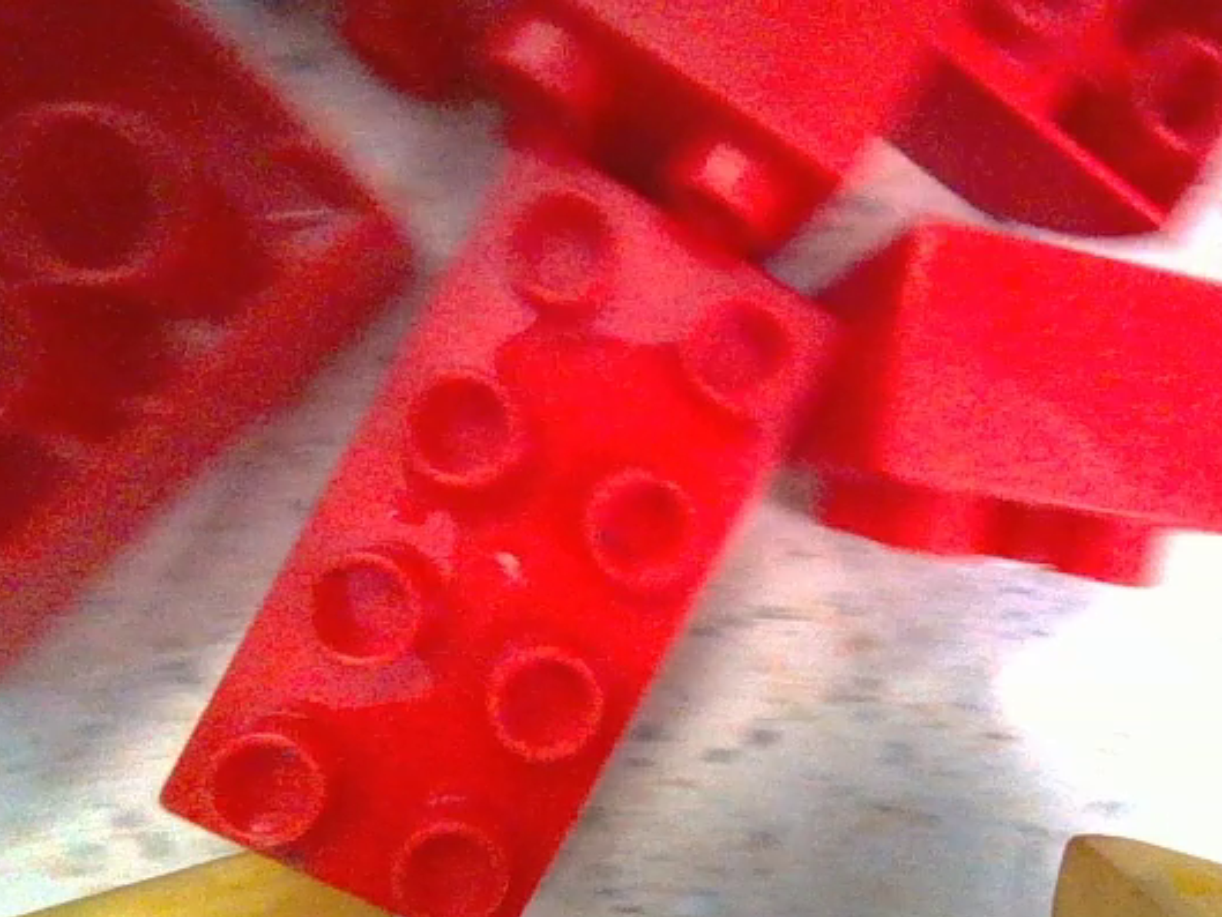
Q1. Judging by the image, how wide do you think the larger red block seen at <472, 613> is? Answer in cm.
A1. 2.9 cm.

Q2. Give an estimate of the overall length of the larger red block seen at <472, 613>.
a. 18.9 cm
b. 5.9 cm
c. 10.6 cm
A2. b.

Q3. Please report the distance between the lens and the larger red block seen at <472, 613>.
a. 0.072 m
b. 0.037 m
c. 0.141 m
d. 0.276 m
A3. a.

